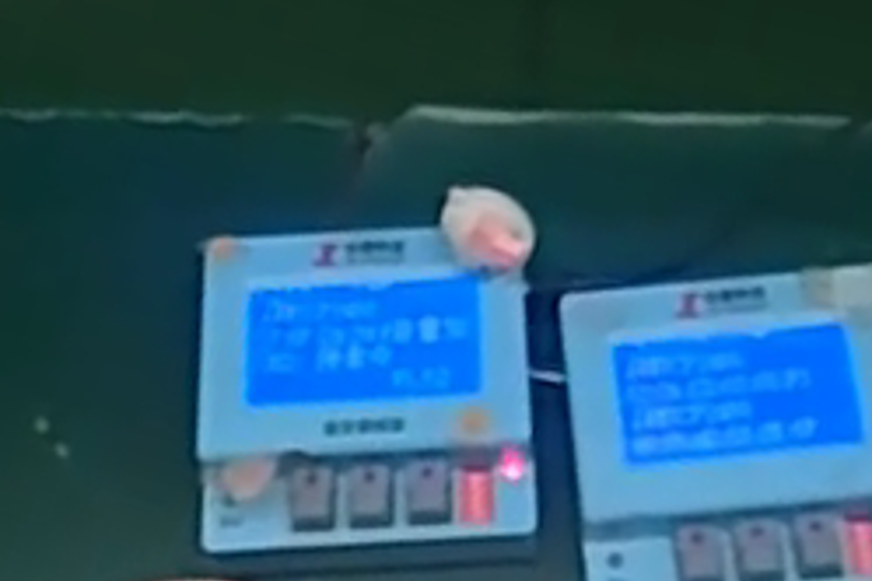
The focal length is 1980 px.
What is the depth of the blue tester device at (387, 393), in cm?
61.5
